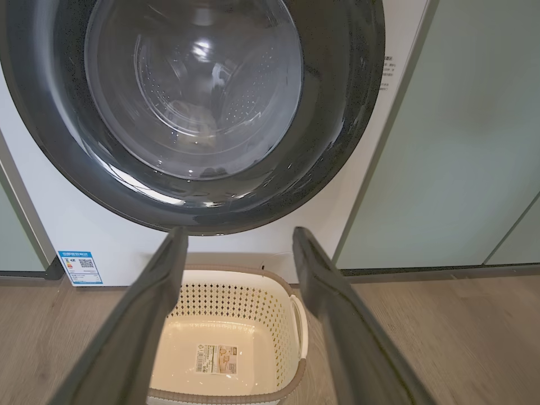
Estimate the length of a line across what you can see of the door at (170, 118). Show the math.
Real size: about 47.1 cm
Opposite edges: (22, 118), (369, 118)
Apparent size = 369 - 22 = 347 px
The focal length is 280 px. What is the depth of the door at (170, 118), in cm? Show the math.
Depth = focal length * real size / apparent size = 280 * 47.1 / 347 = 38.0 cm
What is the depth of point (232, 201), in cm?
47.0
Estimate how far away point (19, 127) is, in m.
0.410
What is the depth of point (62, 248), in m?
0.564
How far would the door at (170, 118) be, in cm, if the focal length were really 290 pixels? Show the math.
Depth = focal length * real size / apparent size = 290 * 47.1 / 347 = 39.4 cm
